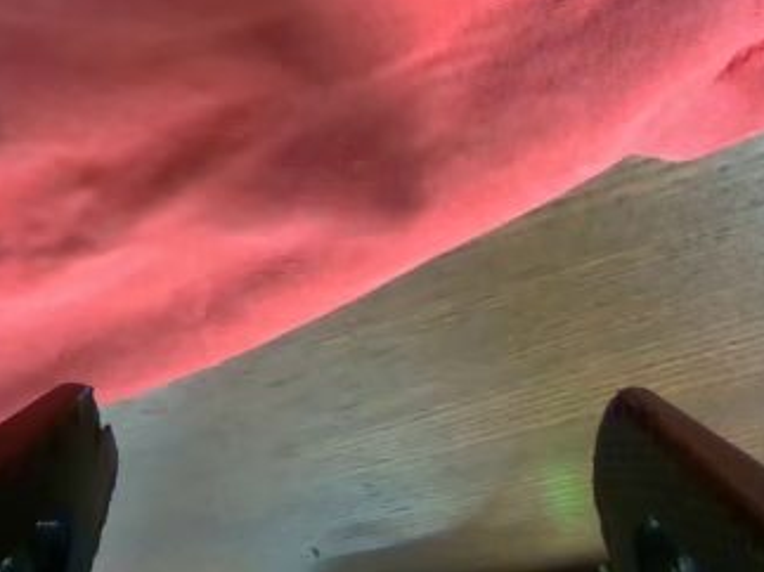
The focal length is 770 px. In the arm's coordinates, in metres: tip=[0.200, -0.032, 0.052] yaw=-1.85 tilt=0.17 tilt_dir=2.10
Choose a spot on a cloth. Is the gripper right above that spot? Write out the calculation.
Cloth: at (98, 57)
Where the gripper would land: (391, 210)
Offset right in the picture ~ -0.056 m
Offset up in the picture ~ 0.028 m
Picture right, in the arm's axes = (cos(yaw), sin(yaw)) = (cos(-1.85), sin(-1.85)) = (-0.276, -0.961)
Picture up, in the arm's axes = (-sin(yaw), cos(yaw)) = (0.961, -0.276)
Move = offset right * picture right + offset up * picture up = -0.056 * (-0.276, -0.961) + 0.028 * (0.961, -0.276) = (0.042, 0.046) m
New position = tip + move = (0.200, -0.032) + (0.042, 0.046) = (0.242, 0.014) m
Length of the move = sqrt(0.042**2 + 0.046**2) = 0.062 m
Lined up (within 0.02 m)? 0.062 >= 0.02, so no
